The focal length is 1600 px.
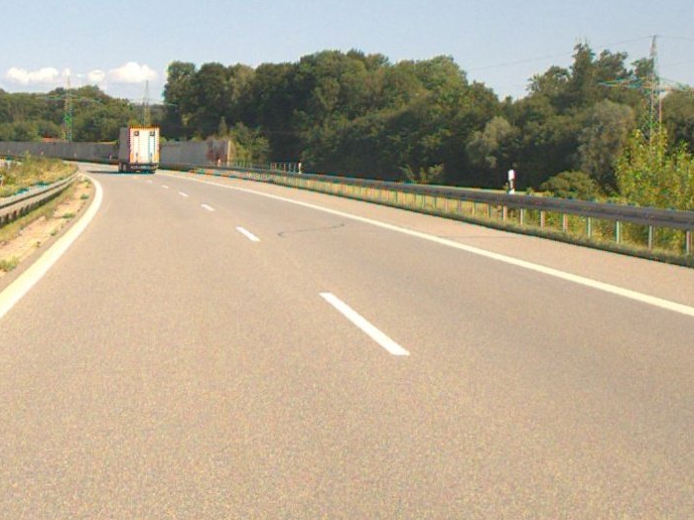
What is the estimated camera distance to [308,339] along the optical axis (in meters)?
13.6

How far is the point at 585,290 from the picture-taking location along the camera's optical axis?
19.2m

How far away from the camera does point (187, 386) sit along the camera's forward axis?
1079 cm

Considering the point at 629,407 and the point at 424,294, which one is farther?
the point at 424,294

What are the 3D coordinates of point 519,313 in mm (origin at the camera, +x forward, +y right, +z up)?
(16351, 1726, -496)

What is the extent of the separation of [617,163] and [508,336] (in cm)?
2828

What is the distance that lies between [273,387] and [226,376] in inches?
24.9

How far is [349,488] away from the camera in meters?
7.62

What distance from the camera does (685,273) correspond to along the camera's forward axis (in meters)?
21.9

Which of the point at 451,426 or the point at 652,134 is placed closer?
the point at 451,426

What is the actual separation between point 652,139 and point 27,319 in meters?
27.0

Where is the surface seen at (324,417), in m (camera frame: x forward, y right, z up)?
(9.53, -0.14, -0.88)

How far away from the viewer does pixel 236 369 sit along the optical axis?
11.6 metres

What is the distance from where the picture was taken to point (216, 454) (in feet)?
27.5

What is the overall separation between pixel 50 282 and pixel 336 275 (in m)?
3.82

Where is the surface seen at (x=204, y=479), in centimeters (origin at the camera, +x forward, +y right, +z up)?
(769, -68, -100)

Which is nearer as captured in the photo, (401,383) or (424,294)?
(401,383)

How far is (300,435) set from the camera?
8.90m

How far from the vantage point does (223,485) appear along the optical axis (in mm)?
7520

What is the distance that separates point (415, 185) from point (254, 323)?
38.6 meters

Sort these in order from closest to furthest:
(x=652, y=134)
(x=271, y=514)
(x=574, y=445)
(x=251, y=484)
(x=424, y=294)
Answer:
(x=271, y=514) → (x=251, y=484) → (x=574, y=445) → (x=424, y=294) → (x=652, y=134)

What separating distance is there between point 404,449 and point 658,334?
629cm

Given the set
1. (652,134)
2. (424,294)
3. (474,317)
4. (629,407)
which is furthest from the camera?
(652,134)
